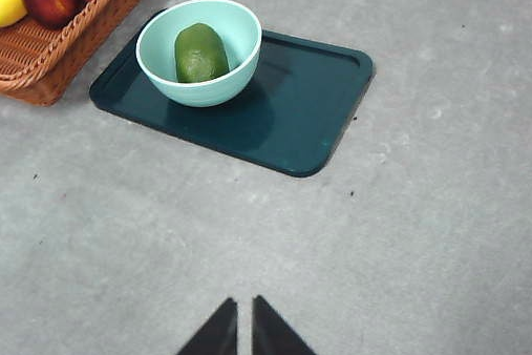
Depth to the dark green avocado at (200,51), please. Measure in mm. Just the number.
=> 440
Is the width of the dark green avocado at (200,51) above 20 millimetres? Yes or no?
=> yes
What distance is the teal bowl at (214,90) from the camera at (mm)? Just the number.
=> 426
